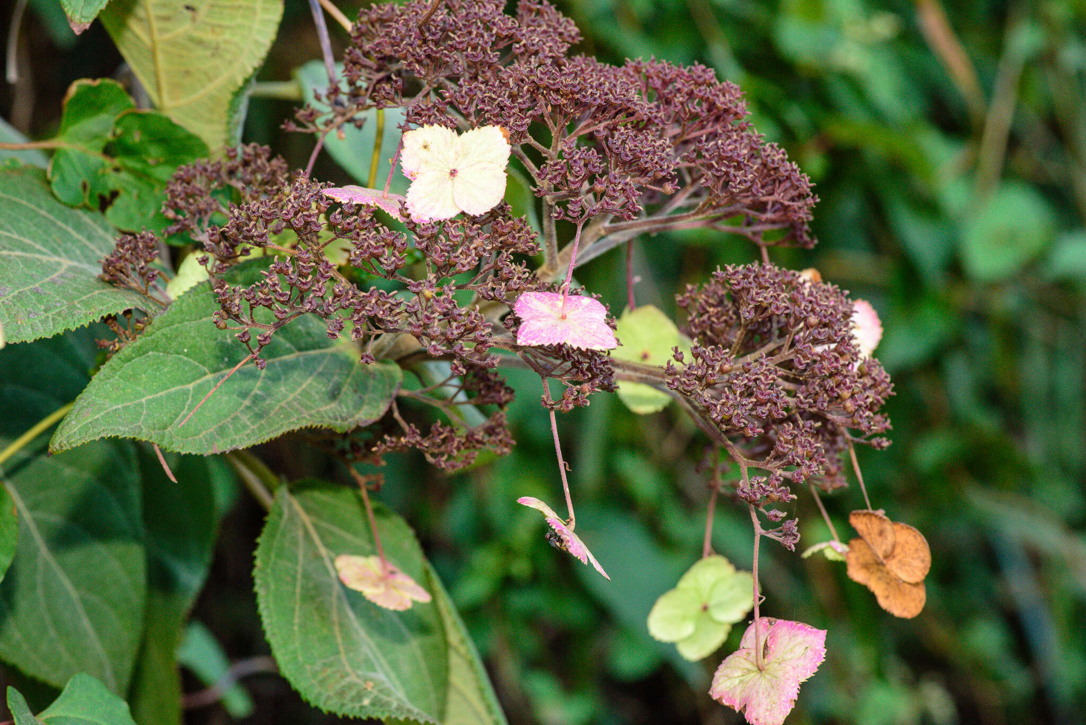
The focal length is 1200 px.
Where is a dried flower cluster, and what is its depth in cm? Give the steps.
Pixel: (778, 377)
Opposite edges: (719, 271), (839, 486)
Apparent span = sqrt((839 - 719)^2 + (486 - 271)^2) = 246 px
Real span: about 6.0 cm
Distance from the camera = focal length * real span / apparent span = 1200 * 6.0 / 246 = 29.3 cm
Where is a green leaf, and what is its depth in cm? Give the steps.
Pixel: (241, 400)
Opposite edges: (75, 403), (401, 374)
Apparent span = sqrt((401 - 75)^2 + (403 - 374)^2) = 327 px
Real span: about 7.7 cm
Distance from the camera = focal length * real span / apparent span = 1200 * 7.7 / 327 = 28.3 cm
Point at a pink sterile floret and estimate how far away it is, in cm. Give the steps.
Pixel: (562, 321)
Opposite edges: (513, 310), (614, 333)
Apparent span = sqrt((614 - 513)^2 + (333 - 310)^2) = 104 px
Real span: about 2.3 cm
Distance from the camera = focal length * real span / apparent span = 1200 * 2.3 / 104 = 26.5 cm
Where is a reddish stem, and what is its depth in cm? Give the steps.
Pixel: (755, 576)
Opposite edges: (753, 504), (759, 667)
Apparent span = sqrt((759 - 753)^2 + (667 - 504)^2) = 163 px
Real span: about 3.9 cm
Distance from the camera = focal length * real span / apparent span = 1200 * 3.9 / 163 = 28.7 cm
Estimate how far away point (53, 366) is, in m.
0.376
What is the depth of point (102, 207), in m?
0.344
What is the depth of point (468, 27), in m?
0.293
